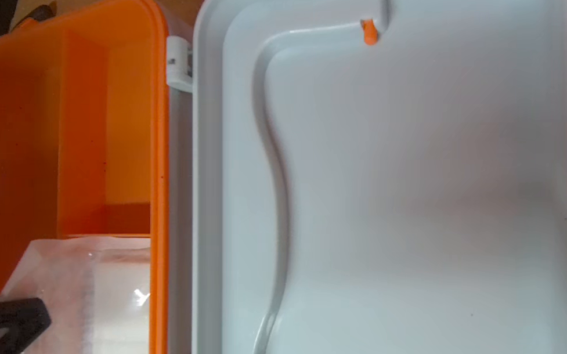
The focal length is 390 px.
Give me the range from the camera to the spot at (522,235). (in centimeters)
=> Roughly 13.6 centimeters
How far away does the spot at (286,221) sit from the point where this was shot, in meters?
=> Roughly 0.193 meters
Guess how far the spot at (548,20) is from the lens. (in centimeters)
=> Roughly 13.5 centimeters
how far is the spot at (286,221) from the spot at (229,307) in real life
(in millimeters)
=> Roughly 48 millimeters
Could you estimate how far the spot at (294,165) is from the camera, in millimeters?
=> Roughly 195 millimeters
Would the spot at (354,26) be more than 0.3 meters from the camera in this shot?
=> No
